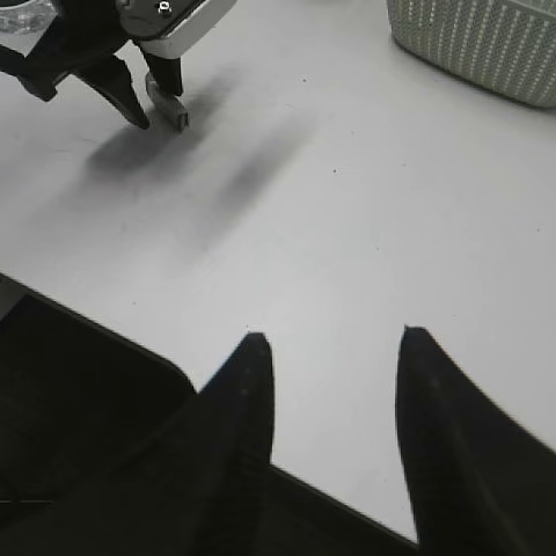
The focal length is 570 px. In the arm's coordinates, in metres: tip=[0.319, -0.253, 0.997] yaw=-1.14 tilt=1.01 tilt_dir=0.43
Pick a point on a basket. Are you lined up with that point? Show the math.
Basket: pixel (531, 51)
Going straight down, the gripper lands at: (333, 528)
Offset right in the picture: about 0.153 m
Offset up in the picture: about 0.320 m
Picture right, in the arm's axes = (cos(yaw), sin(yaw)) = (cos(-1.14), sin(-1.14)) = (0.418, -0.909)
Picture up, in the arm's axes = (-sin(yaw), cos(yaw)) = (0.909, 0.418)
Move = offset right * picture right + offset up * picture up = 0.153 * (0.418, -0.909) + 0.320 * (0.909, 0.418) = (0.355, -0.005) m
New position = tip + move = (0.319, -0.253) + (0.355, -0.005) = (0.674, -0.258) m
Distance to move = sqrt(0.355^2 + (-0.005)^2) = 0.355 m
Lined up (within 0.02 m)? 0.355 >= 0.02, so no
